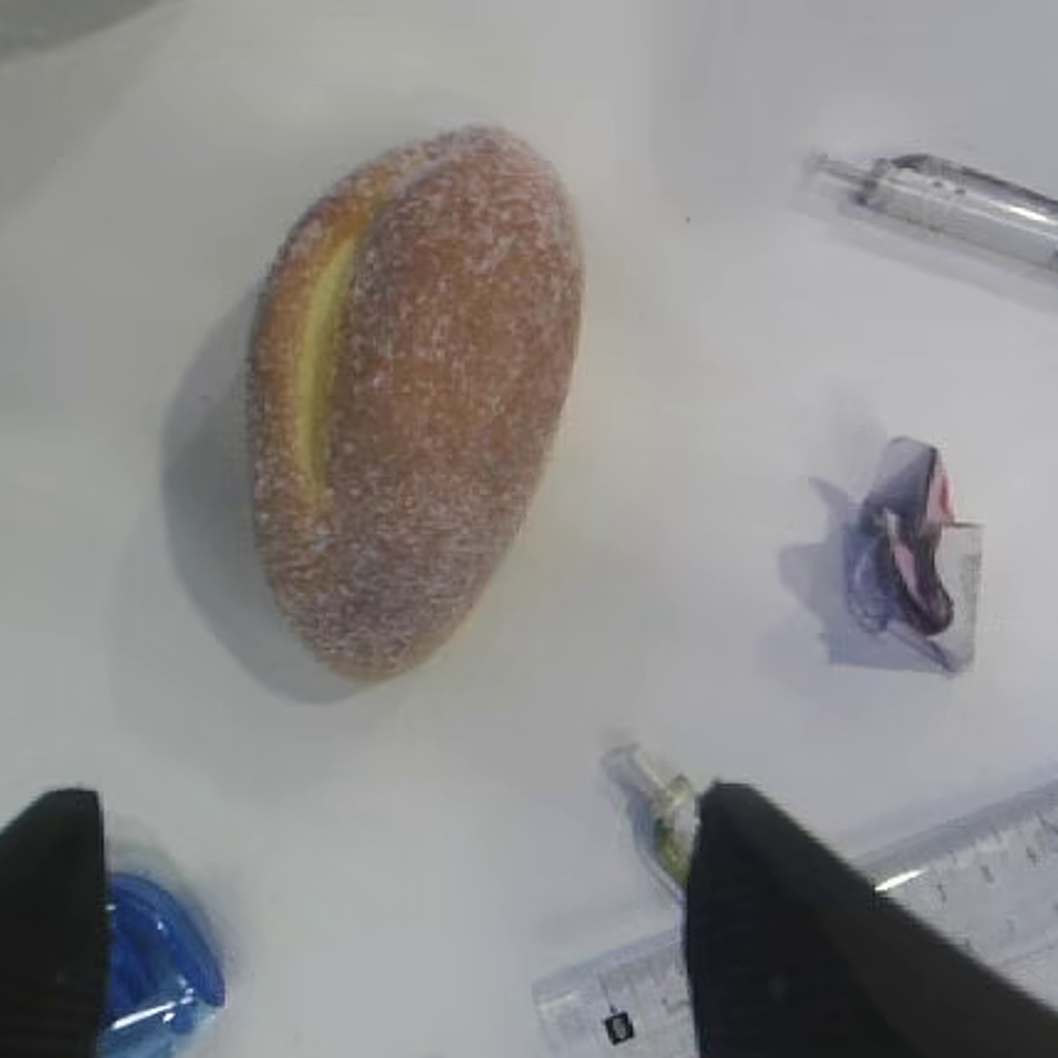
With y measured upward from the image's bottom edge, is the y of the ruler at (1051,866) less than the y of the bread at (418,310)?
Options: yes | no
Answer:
yes
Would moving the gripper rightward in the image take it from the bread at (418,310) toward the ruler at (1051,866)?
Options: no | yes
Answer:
yes
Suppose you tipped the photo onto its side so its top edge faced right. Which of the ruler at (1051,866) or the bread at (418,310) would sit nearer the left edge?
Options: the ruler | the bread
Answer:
the ruler
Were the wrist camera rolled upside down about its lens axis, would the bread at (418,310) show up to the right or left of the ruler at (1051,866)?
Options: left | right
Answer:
right
